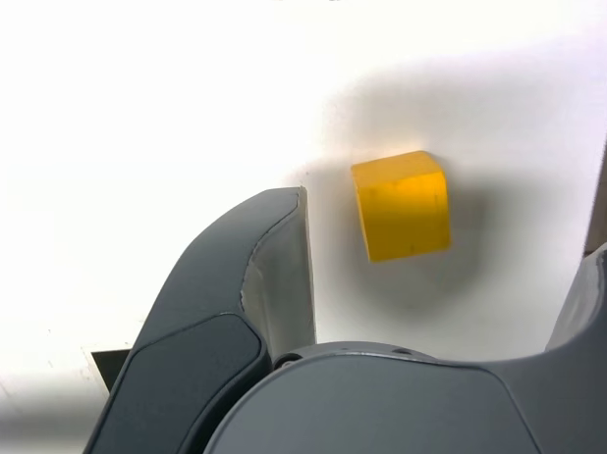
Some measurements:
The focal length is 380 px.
**Taking 8 cm as the threshold, is the point at x=64, y=115 beyond it from the camera? (Y/N)**
Y

**How far back from the lens is the point at x=167, y=178? In cm, please. Just the number.**
21.6

**For this image, determine the depth of the yellow cube seen at x=403, y=206. In cm, please. Just the number.**
17.8

**what is distance of the point at x=186, y=114 to the camera
In cm, please. Just the number.**
20.1

**Work out how far the point at x=542, y=287 is from the camera's viewpoint. In cm, please. Just the number.**
24.2

**Based on this photo, what's the distance between the yellow cube seen at x=403, y=206 and the point at x=112, y=276? In cm, please. Just the number.**
18.5

